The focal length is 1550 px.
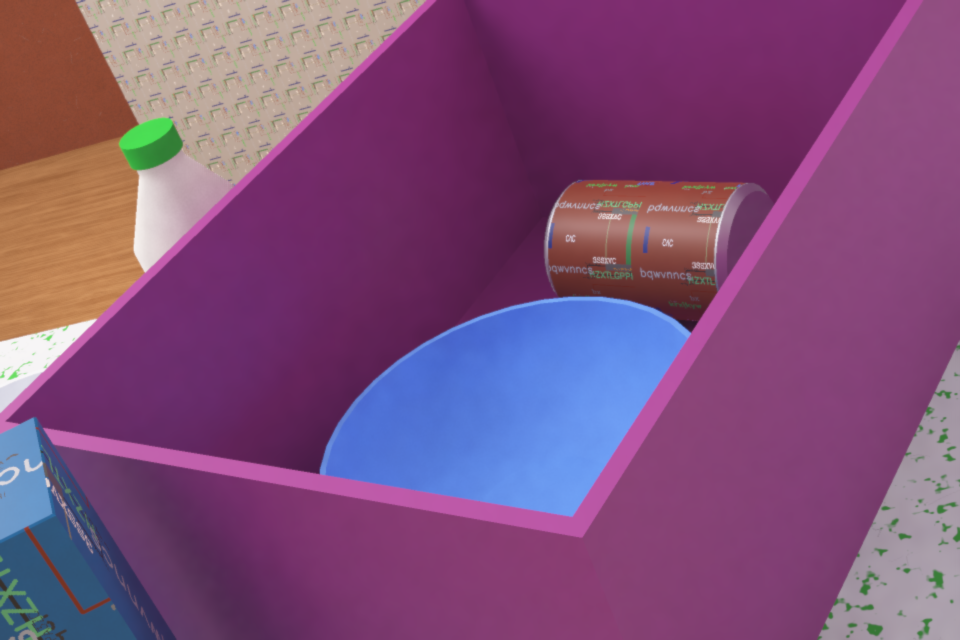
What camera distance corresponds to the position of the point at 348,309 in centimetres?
83.3

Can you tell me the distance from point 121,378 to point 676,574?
0.968 feet

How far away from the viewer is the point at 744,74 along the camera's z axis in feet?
2.728

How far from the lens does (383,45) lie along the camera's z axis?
850mm

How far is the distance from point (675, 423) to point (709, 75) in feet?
1.194

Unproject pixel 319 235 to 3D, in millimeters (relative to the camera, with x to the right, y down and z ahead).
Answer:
(-84, -44, 810)

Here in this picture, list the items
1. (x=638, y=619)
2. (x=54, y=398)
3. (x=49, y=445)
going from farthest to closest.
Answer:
(x=54, y=398) → (x=49, y=445) → (x=638, y=619)

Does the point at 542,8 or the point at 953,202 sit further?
the point at 542,8

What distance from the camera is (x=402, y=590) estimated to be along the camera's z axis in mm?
560

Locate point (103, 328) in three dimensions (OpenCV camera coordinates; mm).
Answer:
(-170, 4, 696)

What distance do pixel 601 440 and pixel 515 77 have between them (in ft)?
0.826

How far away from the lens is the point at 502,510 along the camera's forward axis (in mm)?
505

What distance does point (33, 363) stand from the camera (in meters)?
1.052

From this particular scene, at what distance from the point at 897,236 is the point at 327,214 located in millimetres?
296

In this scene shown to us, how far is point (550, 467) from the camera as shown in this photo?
77.4 cm

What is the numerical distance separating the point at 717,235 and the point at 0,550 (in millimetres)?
395

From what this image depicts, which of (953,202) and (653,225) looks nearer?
(953,202)

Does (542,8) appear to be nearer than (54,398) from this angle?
No

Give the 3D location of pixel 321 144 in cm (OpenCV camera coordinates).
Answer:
(-8.3, -9.2, 80.7)

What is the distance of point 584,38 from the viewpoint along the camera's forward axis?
2.858 feet

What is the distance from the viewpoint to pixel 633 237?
0.806m

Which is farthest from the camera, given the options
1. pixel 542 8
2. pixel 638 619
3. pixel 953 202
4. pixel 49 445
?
pixel 542 8

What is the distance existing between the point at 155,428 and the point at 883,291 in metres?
0.338
